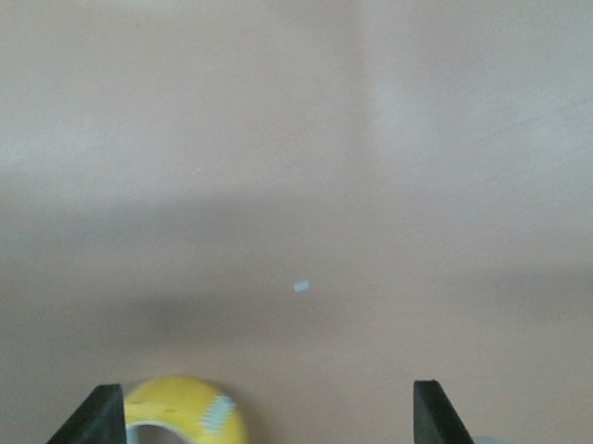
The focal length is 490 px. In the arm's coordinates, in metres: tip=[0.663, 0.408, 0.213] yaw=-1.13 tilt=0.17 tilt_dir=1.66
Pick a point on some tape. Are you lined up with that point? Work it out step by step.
Tape: pixel (178, 404)
Where the gripper would land: (331, 273)
Offset right in the picture ≈ -0.109 m
Offset up in the picture ≈ -0.091 m
Picture right, in the arm's axes = (cos(yaw), sin(yaw)) = (cos(-1.13), sin(-1.13)) = (0.427, -0.904)
Picture up, in the arm's axes = (-sin(yaw), cos(yaw)) = (0.904, 0.427)
Move = offset right × picture right + offset up × picture up = -0.109 × (0.427, -0.904) + (-0.091) × (0.904, 0.427) = (-0.129, 0.060) m
New position = tip + move = (0.663, 0.408) + (-0.129, 0.060) = (0.534, 0.468) m
Distance to move = √((-0.129)² + 0.060²) = 0.142 m
Lined up (within 0.02 m)? 0.142 ≥ 0.02, so no
